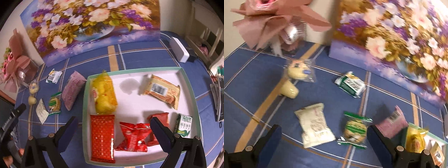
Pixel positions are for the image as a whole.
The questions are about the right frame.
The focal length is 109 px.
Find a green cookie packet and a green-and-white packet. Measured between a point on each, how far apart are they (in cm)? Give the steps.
Green cookie packet: at (355, 130), depth ≈ 21.3 cm
Green-and-white packet: at (350, 84), depth ≈ 27.8 cm
Offset in the image plane ≈ 10.2 cm
Depth offset = 27.8 − 21.3 = 6.5 cm
Distance = √(offset in the image plane² + depth offset²) = √(10.2² + 6.5²) = 12.1 cm
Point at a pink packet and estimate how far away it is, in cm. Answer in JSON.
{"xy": [392, 123], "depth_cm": 20.4}
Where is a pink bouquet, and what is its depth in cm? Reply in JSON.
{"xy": [274, 9], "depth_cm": 17.2}
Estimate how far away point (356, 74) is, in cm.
34.4
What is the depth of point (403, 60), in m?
0.279
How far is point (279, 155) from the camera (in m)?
0.186
